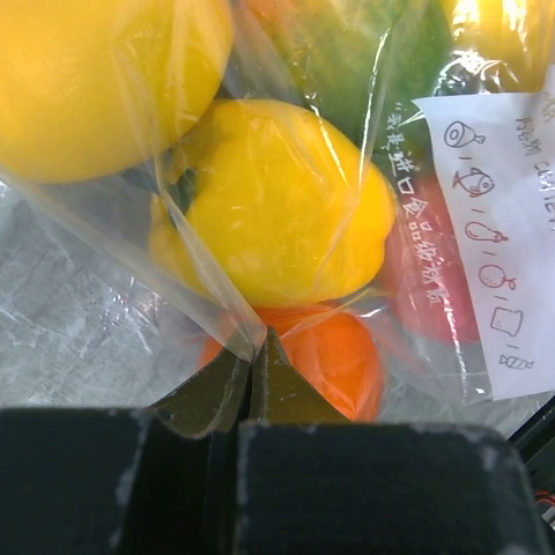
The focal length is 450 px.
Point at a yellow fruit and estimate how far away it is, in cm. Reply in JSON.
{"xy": [66, 91], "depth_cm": 12.1}
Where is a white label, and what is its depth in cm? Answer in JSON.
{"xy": [503, 147], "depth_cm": 14.8}
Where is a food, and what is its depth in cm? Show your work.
Position in the image: (290, 211)
Opposite edges: (213, 105), (355, 291)
Apparent size = √((355 − 213)² + (291 − 105)²) = 234 px
True size ≈ 7.6 cm
Depth = focal length × true size ÷ apparent size = 450 × 7.6 ÷ 234 = 14.6 cm
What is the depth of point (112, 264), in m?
0.196
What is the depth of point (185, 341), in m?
0.220
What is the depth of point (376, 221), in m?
0.154
